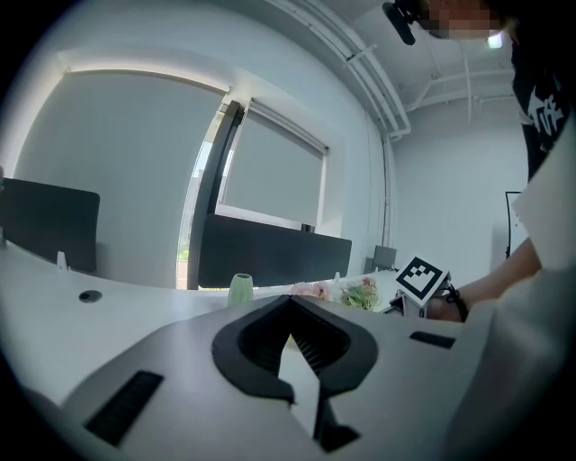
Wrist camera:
Tell me by how much pixel [387, 240] is farther from the camera than the small green vase near [240, 291]. I need it in metres.
=> 1.212m
How far away from the viewer does pixel [287, 216] sit? I need it in metres.
=> 0.842m
If I'm looking through this camera, how far away is pixel [236, 185]? I need it in metres.
=> 0.649m
Which is the more distant of pixel [373, 301] and pixel [166, 239]?
=> pixel [166, 239]
Guess how far pixel [251, 246] is from the lens. I need it in metres.
=> 0.452m
Pixel [288, 179] is how far from the camera? I need it in metres.
=> 0.835m
